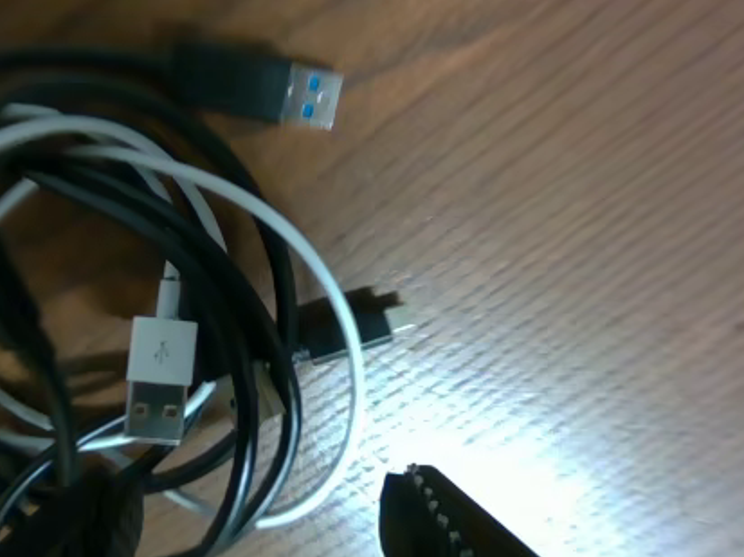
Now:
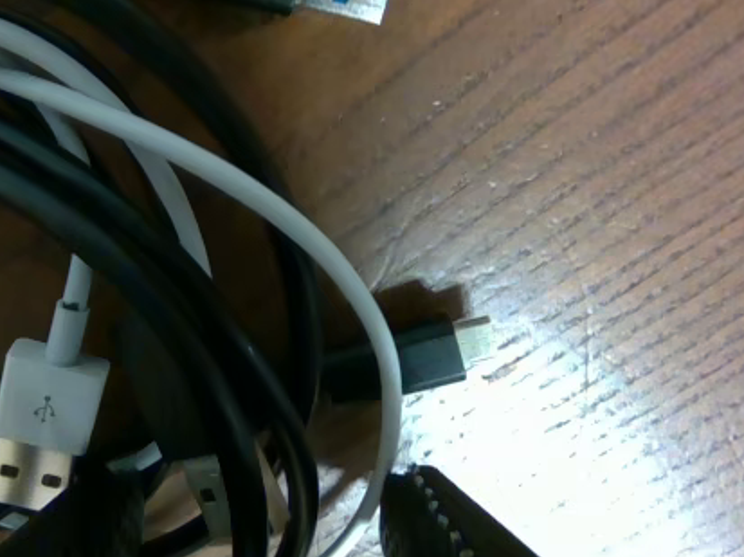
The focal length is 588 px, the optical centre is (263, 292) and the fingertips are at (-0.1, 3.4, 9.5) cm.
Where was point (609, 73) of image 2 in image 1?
[473, 156]
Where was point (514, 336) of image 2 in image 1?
[428, 320]
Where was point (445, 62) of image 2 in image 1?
[374, 151]
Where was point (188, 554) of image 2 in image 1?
[213, 472]
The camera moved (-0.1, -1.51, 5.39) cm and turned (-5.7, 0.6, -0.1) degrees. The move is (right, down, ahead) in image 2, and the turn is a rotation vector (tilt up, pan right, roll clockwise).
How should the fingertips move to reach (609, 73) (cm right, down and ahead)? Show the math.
Same point in image 1: (473, 156)
Lens distortion: small
Corrected for the turn = (473, 156) rotated by (5.7, -0.6, 0.1) degrees = (472, 94)
Disparity in x = 472 - 609 = -137 px
Pixels from centre = 472 - 263 = 209 px
Depth = (focal length * move right - pixels from centre * move ahead) / disparity = (588 * (-0.1) - 209 * 5.39) / (-137) = (-58.8 - 1126.51) / (-137) = -1185.31 / (-137) = 8.7 cm
Right of the camera = (x - centre x) * depth / focal length = (609 - 263) * 8.7 / 588 = 5.1 cm
Down from the camera = (y - centre y) * depth / focal length = (73 - 292) * 8.7 / 588 = -3.2 cm
From the fingertips = (right, down, depth) - fingertips = (5.1, -3.2, 8.7) - (-0.1, 3.4, 9.5) = (5.2, -6.6, -0.8) cm
Would closing now pinch that exact spot? no
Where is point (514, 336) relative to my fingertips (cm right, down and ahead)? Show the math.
Same point in image 1: (428, 320)
Lens distortion: small
Corrected for the turn = (428, 320) rotated by (5.7, -0.6, 0.1) degrees = (421, 262)
Disparity in x = 421 - 514 = -93 px
Pixels from centre = 421 - 263 = 158 px
Depth = (focal length * move right - pixels from centre * move ahead) / disparity = (588 * (-0.1) - 158 * 5.39) / (-93) = (-58.8 - 851.62) / (-93) = -910.42 / (-93) = 9.8 cm
Right of the camera = (x - centre x) * depth / focal length = (514 - 263) * 9.8 / 588 = 4.2 cm
Down from the camera = (y - centre y) * depth / focal length = (336 - 292) * 9.8 / 588 = 0.7 cm
From the fingertips = (right, down, depth) - fingertips = (4.2, 0.7, 9.8) - (-0.1, 3.4, 9.5) = (4.3, -2.7, 0.3) cm
Would closing now pinch that exact spot? no
